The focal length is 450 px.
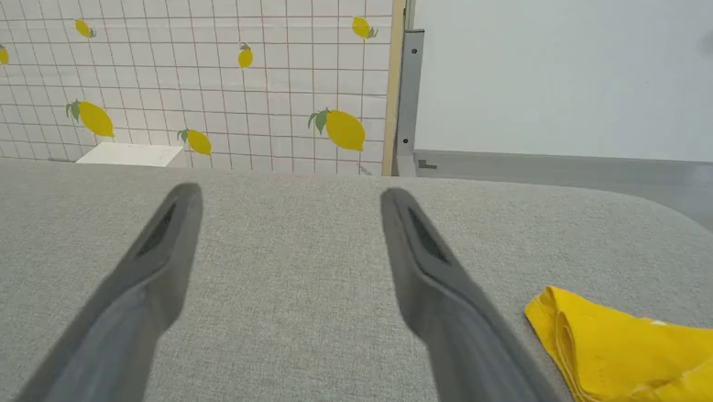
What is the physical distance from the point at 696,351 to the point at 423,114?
856 mm

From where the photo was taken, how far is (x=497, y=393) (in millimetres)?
68

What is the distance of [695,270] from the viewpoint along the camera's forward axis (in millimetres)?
375

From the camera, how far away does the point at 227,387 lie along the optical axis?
0.25 meters

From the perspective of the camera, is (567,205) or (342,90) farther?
(342,90)

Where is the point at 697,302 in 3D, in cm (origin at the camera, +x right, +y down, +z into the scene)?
(22.3, 6.5, 34.2)

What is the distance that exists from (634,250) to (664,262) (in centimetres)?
2.0

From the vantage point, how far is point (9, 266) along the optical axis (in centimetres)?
30.8

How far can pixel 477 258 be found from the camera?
358mm

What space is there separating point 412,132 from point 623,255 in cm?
68.2

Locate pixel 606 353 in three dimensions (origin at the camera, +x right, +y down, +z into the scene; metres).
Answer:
(0.127, 0.078, 0.265)

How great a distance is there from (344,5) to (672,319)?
68.4 cm

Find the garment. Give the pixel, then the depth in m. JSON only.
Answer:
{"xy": [696, 398], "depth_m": 0.214}

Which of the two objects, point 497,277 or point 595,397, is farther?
point 497,277

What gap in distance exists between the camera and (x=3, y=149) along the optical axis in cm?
103.8

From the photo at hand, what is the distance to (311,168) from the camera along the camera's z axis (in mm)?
989

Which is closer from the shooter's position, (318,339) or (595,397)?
(595,397)

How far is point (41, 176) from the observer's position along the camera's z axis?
439mm
